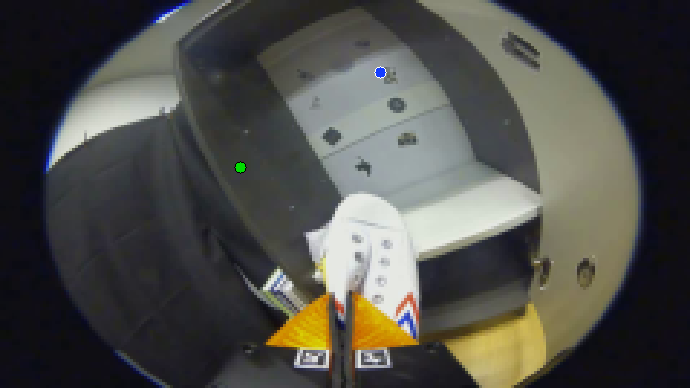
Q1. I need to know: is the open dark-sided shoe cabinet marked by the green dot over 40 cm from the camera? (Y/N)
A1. N

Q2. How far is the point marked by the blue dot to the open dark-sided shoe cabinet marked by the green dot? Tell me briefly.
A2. Around 38.6 cm.

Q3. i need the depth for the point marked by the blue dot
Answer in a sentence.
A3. The camera is 39.0 cm from the point marked by the blue dot.

